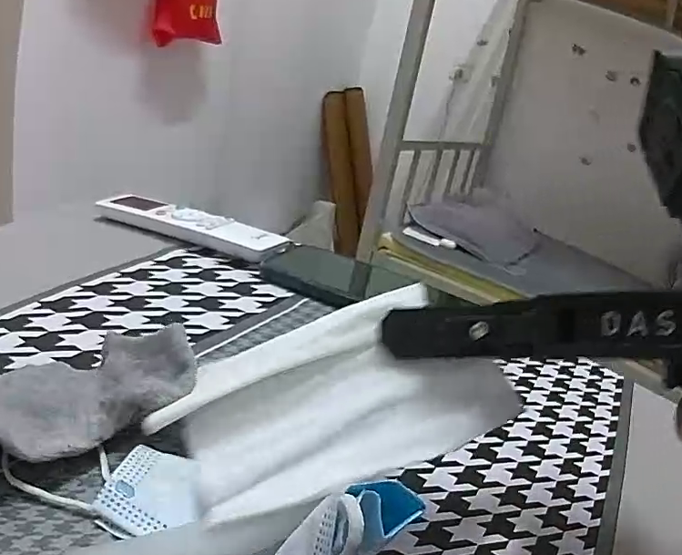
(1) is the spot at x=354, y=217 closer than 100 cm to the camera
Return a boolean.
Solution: false
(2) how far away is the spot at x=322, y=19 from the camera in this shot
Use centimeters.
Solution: approx. 204.2 cm
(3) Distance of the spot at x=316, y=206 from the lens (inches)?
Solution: approx. 91.2 in
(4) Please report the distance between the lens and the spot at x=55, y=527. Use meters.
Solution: approx. 0.174 m
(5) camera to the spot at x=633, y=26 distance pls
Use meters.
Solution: approx. 1.831 m
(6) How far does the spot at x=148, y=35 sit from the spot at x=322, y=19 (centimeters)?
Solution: approx. 86.6 cm
